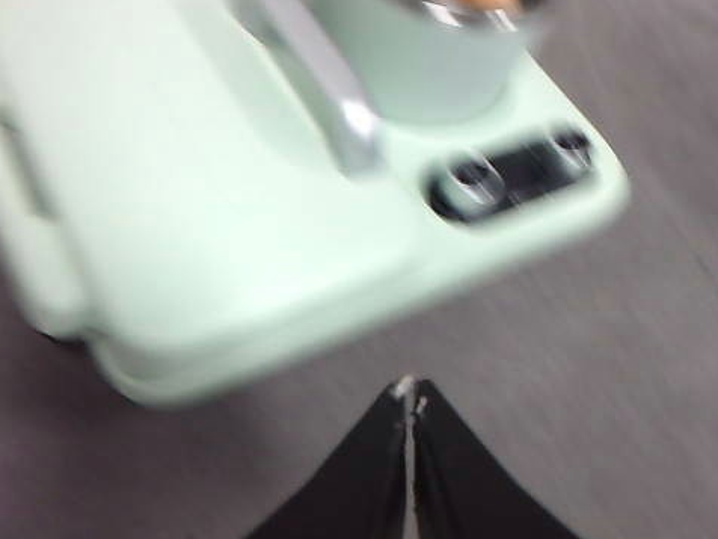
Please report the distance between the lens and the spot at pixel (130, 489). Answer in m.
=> About 0.347 m.
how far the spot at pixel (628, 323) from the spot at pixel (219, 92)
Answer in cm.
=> About 30.3 cm.
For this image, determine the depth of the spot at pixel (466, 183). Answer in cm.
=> About 40.0 cm.
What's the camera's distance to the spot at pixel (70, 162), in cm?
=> About 33.5 cm.
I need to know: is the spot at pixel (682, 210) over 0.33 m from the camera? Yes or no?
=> Yes.
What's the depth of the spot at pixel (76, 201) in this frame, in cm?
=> About 32.5 cm.
